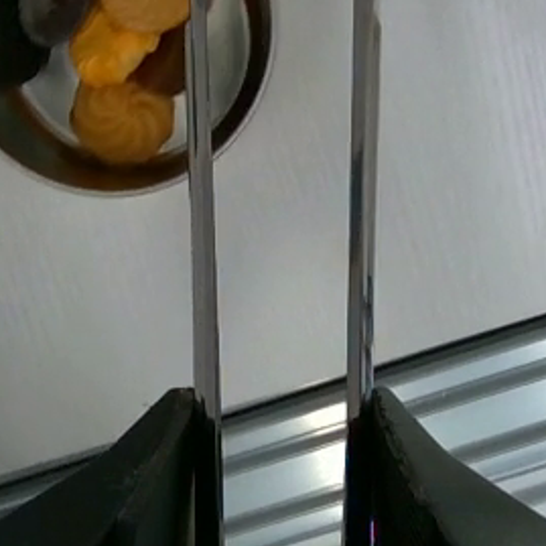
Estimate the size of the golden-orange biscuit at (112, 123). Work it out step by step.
Actual size: about 4.0 cm
Edges: (72, 123), (173, 123)
Apparent size = 173 - 72 = 101 px
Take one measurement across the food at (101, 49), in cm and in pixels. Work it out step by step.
Actual size: about 2.7 cm
Edges: (73, 35), (136, 67)
Apparent size = sqrt((136 - 73)^2 + (67 - 35)^2) = 71 px
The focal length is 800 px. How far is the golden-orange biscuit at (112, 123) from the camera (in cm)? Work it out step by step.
Depth = focal length * actual size / apparent size = 800 * 4.0 / 101 = 31.7 cm
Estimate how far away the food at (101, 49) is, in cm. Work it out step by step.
Depth = focal length * actual size / apparent size = 800 * 2.7 / 71 = 30.4 cm
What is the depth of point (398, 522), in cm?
10.4
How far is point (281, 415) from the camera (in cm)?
36.5
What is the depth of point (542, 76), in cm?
33.3
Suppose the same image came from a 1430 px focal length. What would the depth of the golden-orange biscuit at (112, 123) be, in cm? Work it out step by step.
Depth = focal length * actual size / apparent size = 1430 * 4.0 / 101 = 56.6 cm
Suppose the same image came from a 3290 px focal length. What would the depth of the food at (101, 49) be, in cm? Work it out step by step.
Depth = focal length * actual size / apparent size = 3290 * 2.7 / 71 = 125.1 cm
